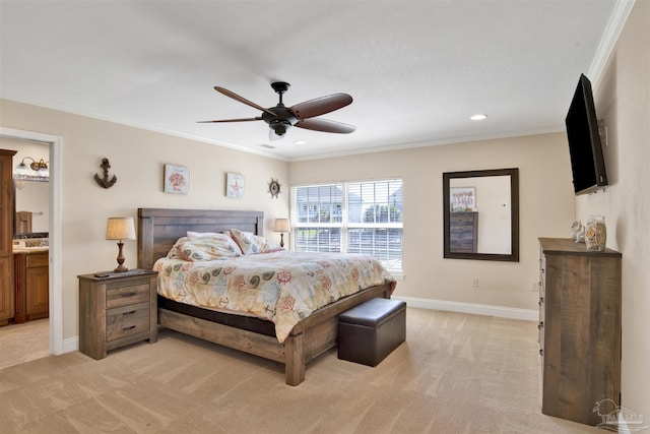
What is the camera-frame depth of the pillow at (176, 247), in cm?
411.9
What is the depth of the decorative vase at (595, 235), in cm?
219.1
